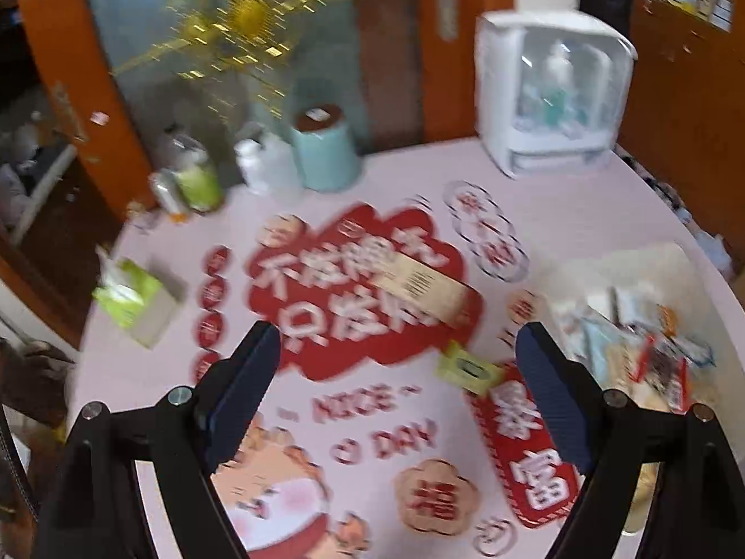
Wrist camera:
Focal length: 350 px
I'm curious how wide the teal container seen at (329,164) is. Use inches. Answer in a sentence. Edge to edge, the teal container seen at (329,164) spans 4.1 inches.
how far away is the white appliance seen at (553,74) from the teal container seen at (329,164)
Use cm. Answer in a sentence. Measured in 3D, the distance from the teal container seen at (329,164) to the white appliance seen at (553,74) is 42.2 centimeters.
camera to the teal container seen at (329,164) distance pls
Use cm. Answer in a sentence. The camera is separated from the teal container seen at (329,164) by 58.5 centimeters.
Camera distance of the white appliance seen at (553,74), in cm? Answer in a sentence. The camera sees the white appliance seen at (553,74) at a depth of 49.5 centimeters.
